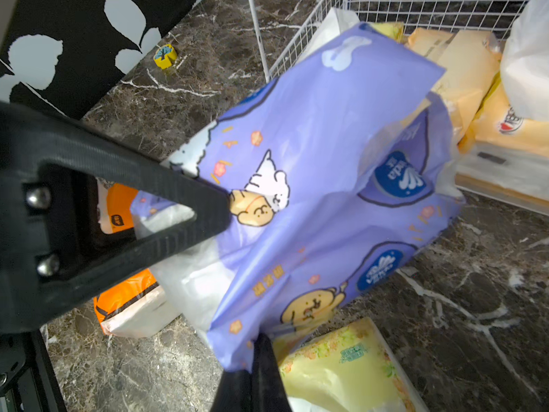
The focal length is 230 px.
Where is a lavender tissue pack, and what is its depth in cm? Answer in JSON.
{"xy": [336, 175], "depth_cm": 8.2}
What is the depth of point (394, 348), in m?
0.20
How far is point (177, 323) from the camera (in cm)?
26.0
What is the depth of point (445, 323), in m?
0.19
